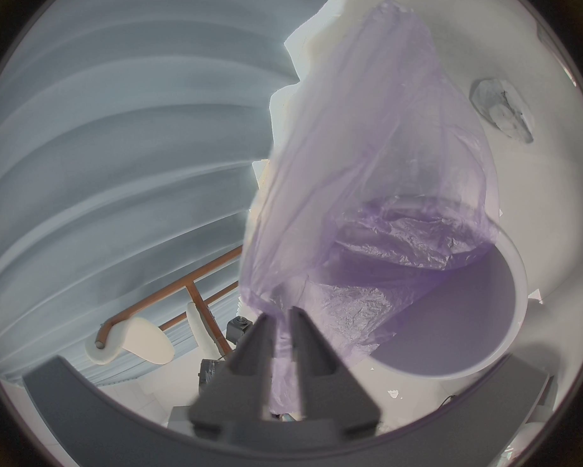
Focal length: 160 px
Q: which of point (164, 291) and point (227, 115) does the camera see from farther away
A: point (164, 291)
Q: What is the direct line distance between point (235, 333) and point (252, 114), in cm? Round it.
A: 49
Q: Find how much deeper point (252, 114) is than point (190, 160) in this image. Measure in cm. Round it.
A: 7
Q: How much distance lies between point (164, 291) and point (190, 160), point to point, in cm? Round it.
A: 38
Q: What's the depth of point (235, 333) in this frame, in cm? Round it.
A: 21
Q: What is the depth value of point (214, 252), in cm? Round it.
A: 61
